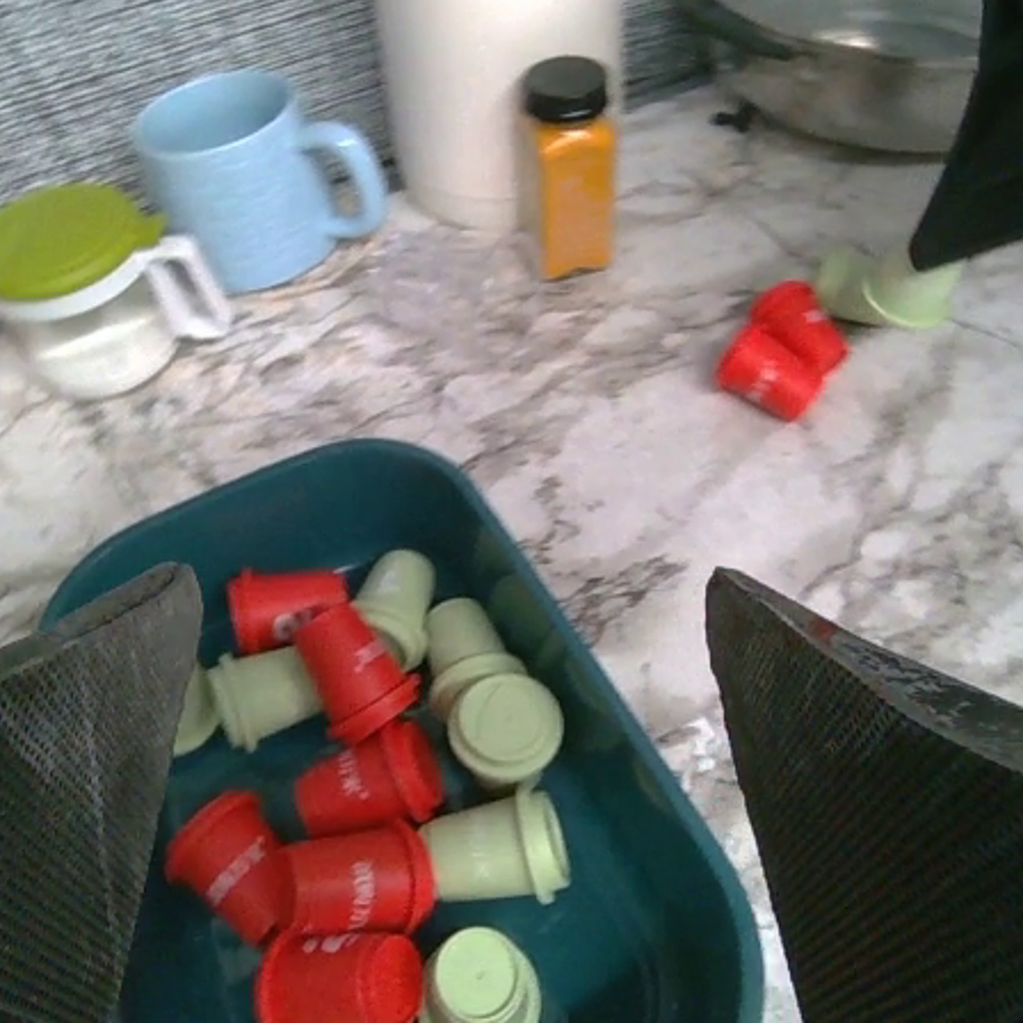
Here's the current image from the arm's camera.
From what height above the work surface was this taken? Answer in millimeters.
319 millimeters.
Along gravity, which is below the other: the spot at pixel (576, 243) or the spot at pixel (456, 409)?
The spot at pixel (456, 409).
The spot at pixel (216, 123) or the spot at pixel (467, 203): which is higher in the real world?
The spot at pixel (216, 123).
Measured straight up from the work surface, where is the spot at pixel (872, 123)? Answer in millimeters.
31 millimeters.
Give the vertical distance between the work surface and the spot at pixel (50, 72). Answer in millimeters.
95 millimeters.
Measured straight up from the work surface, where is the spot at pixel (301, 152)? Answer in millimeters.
72 millimeters.
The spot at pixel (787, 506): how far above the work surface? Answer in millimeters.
0 millimeters.
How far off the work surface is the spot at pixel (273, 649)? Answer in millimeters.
20 millimeters.
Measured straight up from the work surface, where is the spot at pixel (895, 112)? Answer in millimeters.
41 millimeters.
